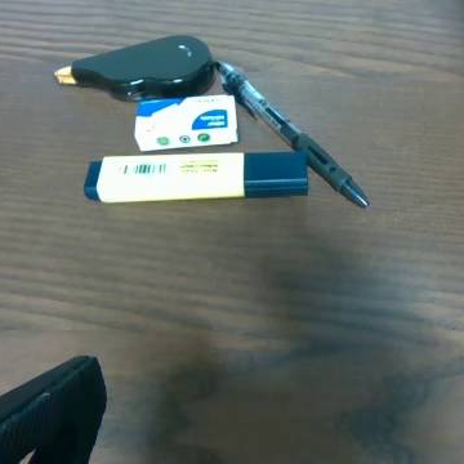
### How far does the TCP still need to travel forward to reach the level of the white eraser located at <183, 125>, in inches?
~6.4 inches

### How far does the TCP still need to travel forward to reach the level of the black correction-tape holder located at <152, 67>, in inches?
~7.9 inches

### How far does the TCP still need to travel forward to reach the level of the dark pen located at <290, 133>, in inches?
~6.8 inches

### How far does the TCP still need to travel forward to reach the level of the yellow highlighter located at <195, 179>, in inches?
~5.3 inches

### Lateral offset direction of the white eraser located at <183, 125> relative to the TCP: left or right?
left

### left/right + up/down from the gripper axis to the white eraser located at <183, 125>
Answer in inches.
2.4 inches left and 0.9 inches up

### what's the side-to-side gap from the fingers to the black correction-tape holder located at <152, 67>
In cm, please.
8.6 centimeters left

